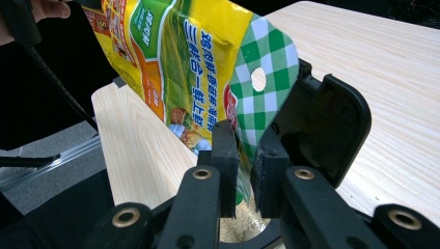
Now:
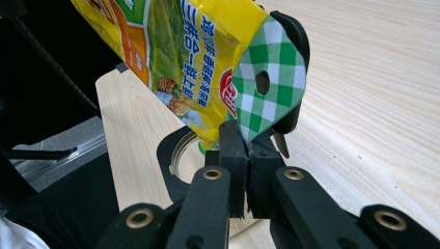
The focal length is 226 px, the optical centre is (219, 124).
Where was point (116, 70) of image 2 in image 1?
[114, 83]
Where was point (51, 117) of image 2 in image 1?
[34, 123]
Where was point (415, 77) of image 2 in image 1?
[423, 114]
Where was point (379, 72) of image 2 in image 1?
[387, 106]
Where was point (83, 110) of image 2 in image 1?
[71, 115]
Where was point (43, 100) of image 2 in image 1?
[26, 104]
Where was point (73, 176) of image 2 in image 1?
[64, 198]
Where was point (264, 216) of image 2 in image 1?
on the gripper
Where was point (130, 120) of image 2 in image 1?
[131, 143]
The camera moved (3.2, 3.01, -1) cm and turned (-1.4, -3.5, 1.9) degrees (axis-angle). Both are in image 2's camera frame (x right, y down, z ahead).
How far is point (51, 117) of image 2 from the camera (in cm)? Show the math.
Same point in image 1: (34, 123)
Lens distortion: small
Corrected for the turn = (34, 123) rotated by (1.4, 3.5, -1.9) degrees = (56, 123)
Parallax in y = 123 - 117 = 6 px, too small to triangulate
Depth ≈ 114.1 cm
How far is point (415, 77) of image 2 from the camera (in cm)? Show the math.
Same point in image 1: (423, 114)
Lens distortion: small
Corrected for the turn = (423, 114) rotated by (1.4, 3.5, -1.9) degrees = (449, 100)
Parallax in x = 449 - 415 = 34 px
Pixels from centre = 449 - 219 = 230 px
Depth = (focal length × move right - pixels from centre × move ahead) / parallax = (226 × 3.2 - 230 × (-1)) / 34 = (723.2 - (-230)) / 34 = 953.2 / 34 = 28.0 cm
